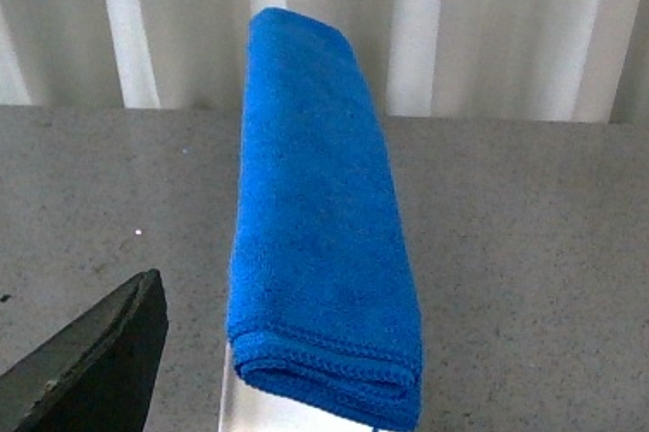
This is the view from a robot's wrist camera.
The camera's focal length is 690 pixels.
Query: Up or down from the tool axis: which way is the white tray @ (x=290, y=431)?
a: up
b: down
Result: b: down
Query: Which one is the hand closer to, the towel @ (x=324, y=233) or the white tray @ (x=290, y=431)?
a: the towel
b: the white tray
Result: a: the towel
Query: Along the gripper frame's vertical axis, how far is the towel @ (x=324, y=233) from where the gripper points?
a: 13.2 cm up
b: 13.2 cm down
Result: b: 13.2 cm down
